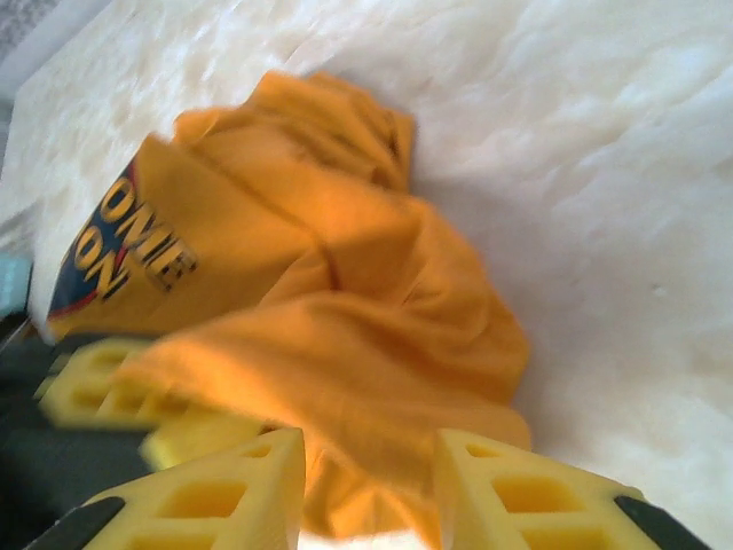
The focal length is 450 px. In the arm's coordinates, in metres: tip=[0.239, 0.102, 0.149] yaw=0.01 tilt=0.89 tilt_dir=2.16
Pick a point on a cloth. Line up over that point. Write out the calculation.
Cloth: pixel (324, 306)
Where the gripper would land: (501, 428)
Error right in the image ≈ -0.039 m
Error up in the image ≈ 0.040 m
Image right, in the arm's axes = (cos(yaw), sin(yaw)) = (cos(0.01), sin(0.01)) = (1.000, 0.010)
Image up, in the arm's axes = (-sin(yaw), cos(yaw)) = (-0.010, 1.000)
Move = error right × image right + error up × image up = -0.039 × (1.000, 0.010) + 0.040 × (-0.010, 1.000) = (-0.039, 0.040) m
Goal = tip + move = (0.239, 0.102) + (-0.039, 0.040) = (0.200, 0.142) m
Length of the move = √((-0.039)² + 0.040²) = 0.056 m
Lined up to begin with (within 0.02 m)? 0.056 ≥ 0.02, so no
